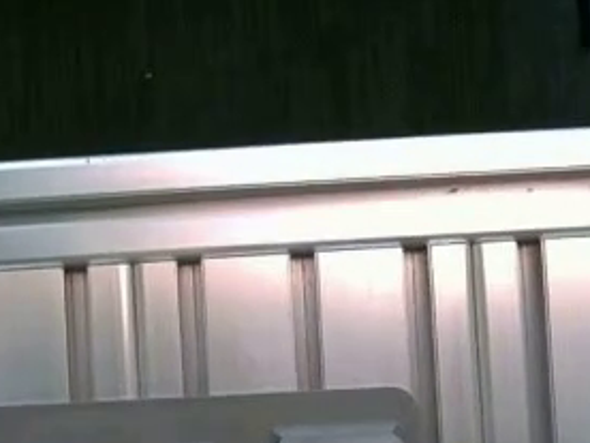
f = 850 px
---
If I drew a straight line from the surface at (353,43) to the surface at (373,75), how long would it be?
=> 50 millimeters
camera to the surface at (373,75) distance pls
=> 1146 millimeters
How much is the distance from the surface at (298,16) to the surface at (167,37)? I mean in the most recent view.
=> 176 millimeters
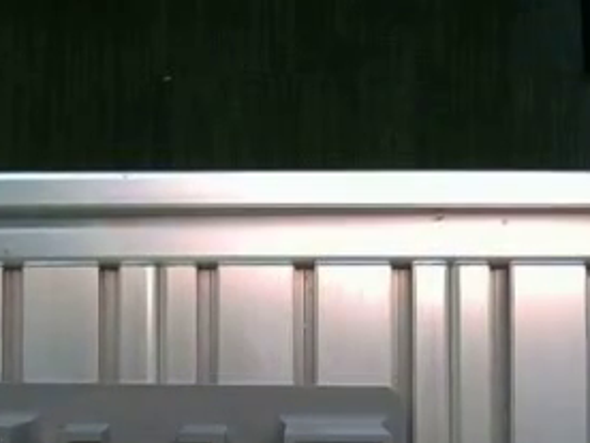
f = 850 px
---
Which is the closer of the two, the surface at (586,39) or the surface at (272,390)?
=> the surface at (272,390)
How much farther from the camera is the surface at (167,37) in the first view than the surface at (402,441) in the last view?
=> 831 millimeters
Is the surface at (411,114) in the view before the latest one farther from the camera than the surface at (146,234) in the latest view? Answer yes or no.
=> yes
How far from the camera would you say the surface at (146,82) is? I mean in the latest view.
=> 1201 millimeters
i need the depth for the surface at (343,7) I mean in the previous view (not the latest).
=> 1161 millimeters
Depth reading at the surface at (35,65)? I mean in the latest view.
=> 1208 millimeters
